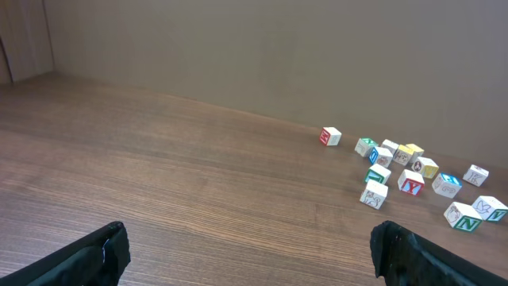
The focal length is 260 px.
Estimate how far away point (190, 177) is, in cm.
38.4
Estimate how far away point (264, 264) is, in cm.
28.0
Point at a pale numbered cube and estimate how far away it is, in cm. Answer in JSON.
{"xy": [375, 194], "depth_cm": 39.1}
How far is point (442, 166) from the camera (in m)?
0.58
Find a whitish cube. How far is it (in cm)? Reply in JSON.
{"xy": [366, 144], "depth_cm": 53.8}
